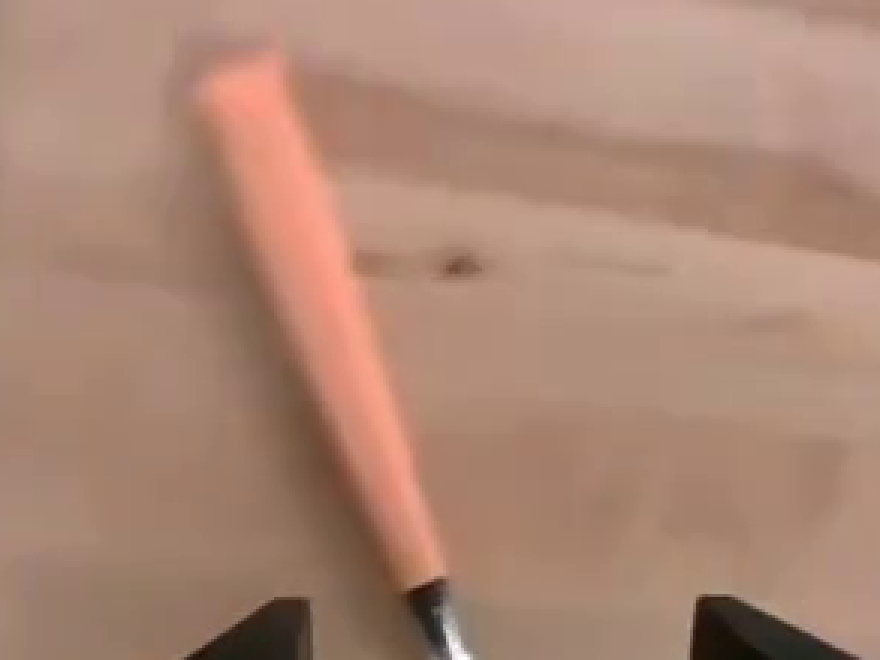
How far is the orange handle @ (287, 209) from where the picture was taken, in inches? approximately 8 inches
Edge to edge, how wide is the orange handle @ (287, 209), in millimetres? approximately 17 millimetres
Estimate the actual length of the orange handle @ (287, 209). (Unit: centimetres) approximately 12 centimetres
